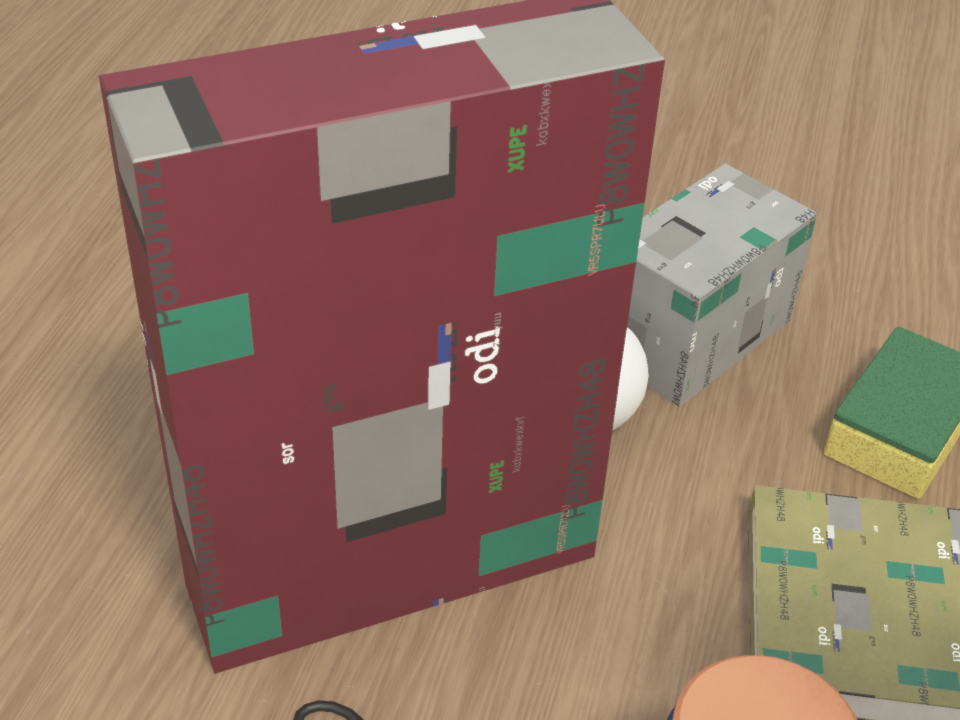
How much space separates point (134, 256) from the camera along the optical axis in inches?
20.80

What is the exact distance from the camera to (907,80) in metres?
1.047

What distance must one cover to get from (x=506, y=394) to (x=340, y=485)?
0.261ft

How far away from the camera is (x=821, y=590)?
673mm

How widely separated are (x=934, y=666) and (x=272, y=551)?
30.2 centimetres

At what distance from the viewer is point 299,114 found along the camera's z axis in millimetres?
479

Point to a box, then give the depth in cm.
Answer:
(385,306), 54.1 cm

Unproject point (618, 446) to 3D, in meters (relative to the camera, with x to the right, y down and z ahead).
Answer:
(0.074, 0.046, 0.765)

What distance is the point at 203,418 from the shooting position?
0.542 metres

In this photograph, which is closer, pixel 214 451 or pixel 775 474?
pixel 214 451

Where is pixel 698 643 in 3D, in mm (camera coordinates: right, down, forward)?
(103, 134, 673)

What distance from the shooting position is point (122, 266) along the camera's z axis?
33.86 inches

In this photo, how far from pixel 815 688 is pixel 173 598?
12.39 inches

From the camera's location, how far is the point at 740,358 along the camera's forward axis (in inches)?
32.17

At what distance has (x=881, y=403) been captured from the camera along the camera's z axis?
74.8cm

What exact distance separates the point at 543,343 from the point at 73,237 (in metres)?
0.407

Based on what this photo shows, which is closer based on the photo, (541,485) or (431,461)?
(431,461)

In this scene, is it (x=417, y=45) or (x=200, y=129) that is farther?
(x=417, y=45)
